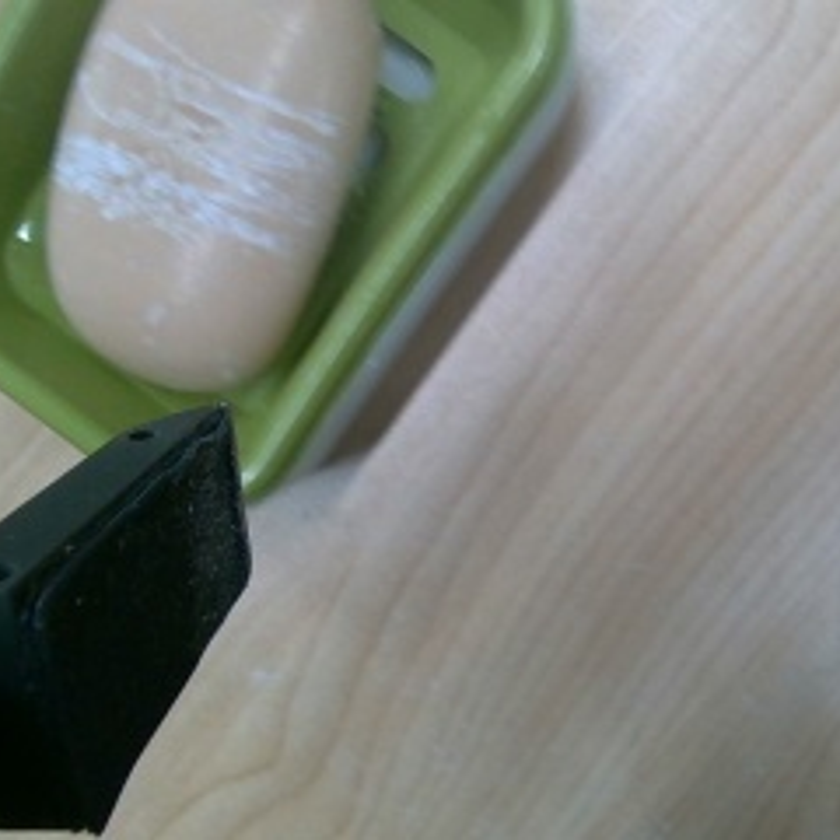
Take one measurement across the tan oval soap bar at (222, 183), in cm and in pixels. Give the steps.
Physical size ~ 5.3 cm
Opposite edges: (61, 148), (338, 209)
Size in pixels = sqrt((338 - 61)**2 + (209 - 148)**2) = 284 px
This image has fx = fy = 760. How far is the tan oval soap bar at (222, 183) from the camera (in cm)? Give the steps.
Distance = focal length * physical size / size in pixels = 760 * 5.3 / 284 = 14.2 cm
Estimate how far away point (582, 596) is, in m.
0.18
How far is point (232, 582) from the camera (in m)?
0.09
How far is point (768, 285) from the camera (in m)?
0.17
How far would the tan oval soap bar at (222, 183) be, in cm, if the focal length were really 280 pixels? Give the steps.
Distance = focal length * physical size / size in pixels = 280 * 5.3 / 284 = 5.2 cm
